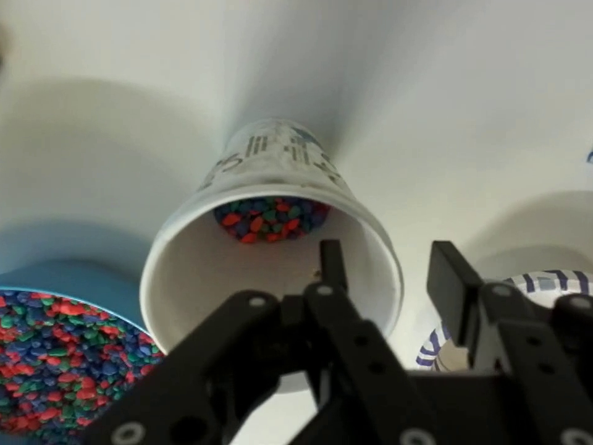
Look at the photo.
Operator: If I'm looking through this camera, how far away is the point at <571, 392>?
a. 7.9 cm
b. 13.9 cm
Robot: a
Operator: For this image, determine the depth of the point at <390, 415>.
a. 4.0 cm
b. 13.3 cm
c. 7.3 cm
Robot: c
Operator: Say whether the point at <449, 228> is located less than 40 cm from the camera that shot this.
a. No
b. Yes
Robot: b
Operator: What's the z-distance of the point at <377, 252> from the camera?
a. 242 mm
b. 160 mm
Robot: b
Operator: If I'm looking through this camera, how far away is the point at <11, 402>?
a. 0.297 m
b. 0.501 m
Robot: a
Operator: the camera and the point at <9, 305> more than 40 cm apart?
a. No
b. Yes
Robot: a
